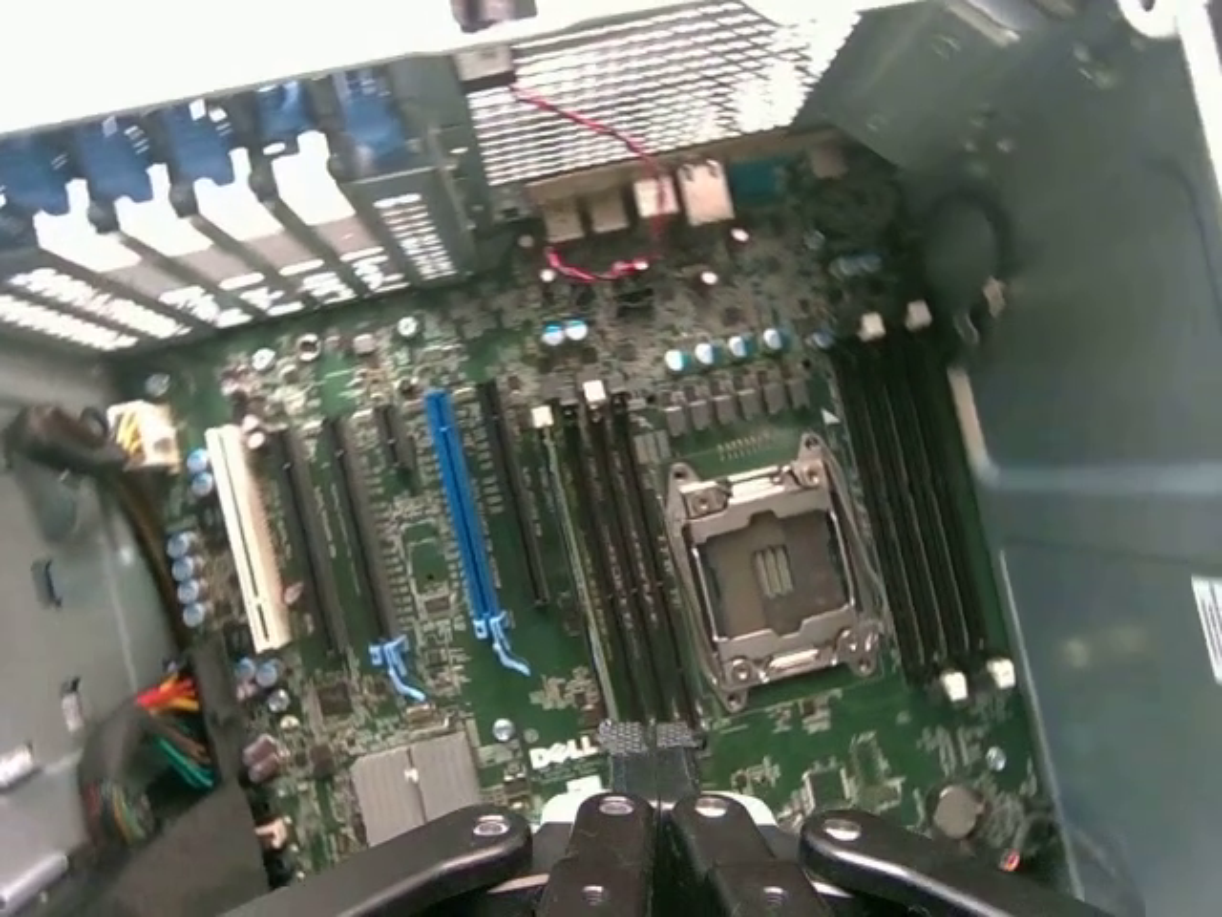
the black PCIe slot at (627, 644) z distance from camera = 302 millimeters
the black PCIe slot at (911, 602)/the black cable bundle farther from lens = the black PCIe slot
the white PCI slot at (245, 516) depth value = 284 millimeters
